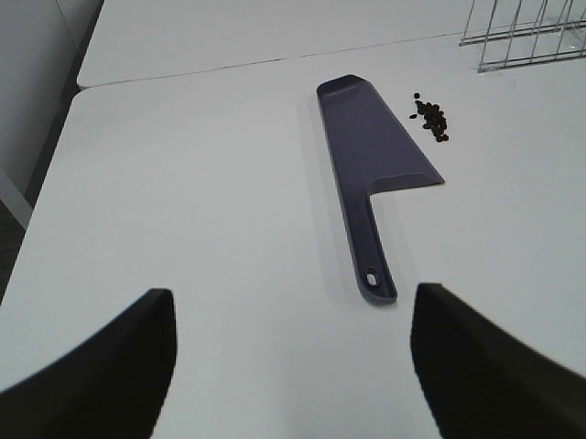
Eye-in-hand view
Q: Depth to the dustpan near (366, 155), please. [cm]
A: 49.0 centimetres
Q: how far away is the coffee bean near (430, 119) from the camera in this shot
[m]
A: 0.519 metres
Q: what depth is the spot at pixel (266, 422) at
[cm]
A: 32.7 centimetres
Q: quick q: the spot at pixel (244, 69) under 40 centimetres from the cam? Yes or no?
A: no
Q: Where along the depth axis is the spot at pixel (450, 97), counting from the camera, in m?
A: 0.545 metres
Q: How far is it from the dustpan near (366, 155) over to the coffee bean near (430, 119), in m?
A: 0.093 metres
